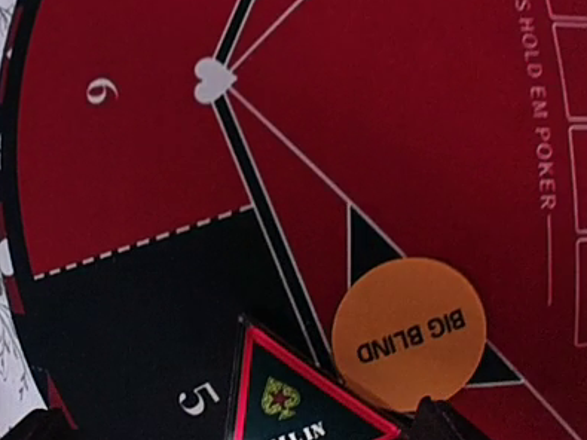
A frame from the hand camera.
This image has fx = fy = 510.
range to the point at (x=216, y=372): 6.4 inches
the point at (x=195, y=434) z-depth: 6.4 inches
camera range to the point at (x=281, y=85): 6.5 inches
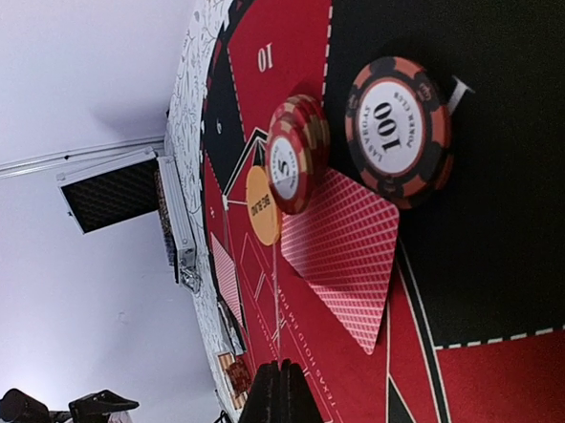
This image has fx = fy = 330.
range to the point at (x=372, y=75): 3.4 inches
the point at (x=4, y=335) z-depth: 24.7 inches
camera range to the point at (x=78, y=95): 18.5 inches
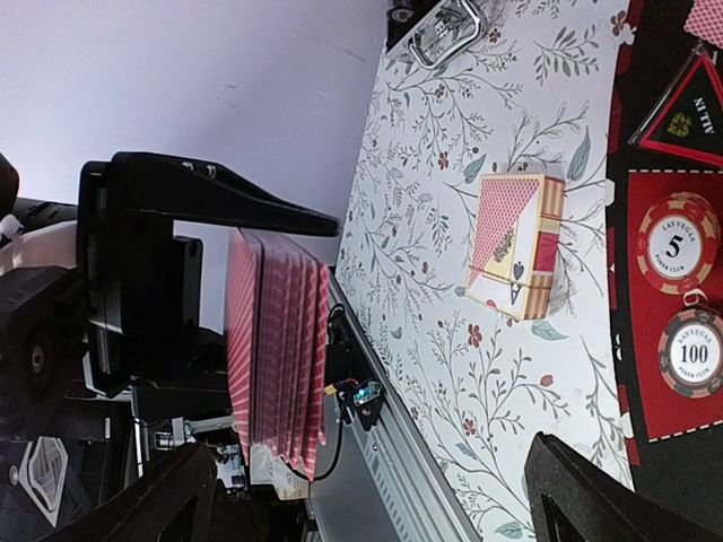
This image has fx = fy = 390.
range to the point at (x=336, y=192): 25.7 inches
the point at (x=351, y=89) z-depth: 22.5 inches
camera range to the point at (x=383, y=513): 16.5 inches
